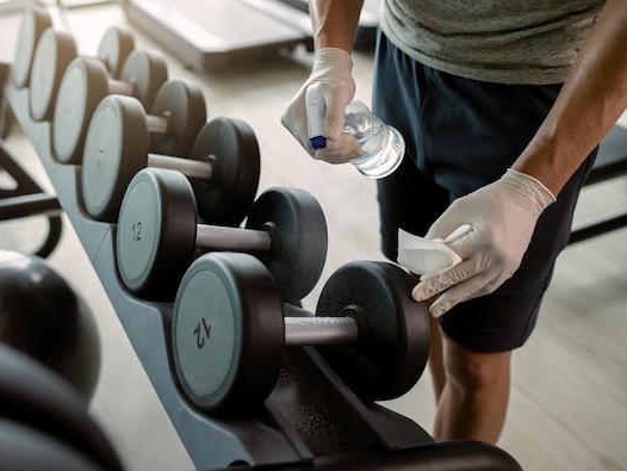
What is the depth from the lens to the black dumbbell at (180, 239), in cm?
106.8
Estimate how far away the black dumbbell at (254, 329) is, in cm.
85.9
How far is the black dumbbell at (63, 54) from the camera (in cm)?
161.7
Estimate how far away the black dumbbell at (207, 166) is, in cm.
124.9
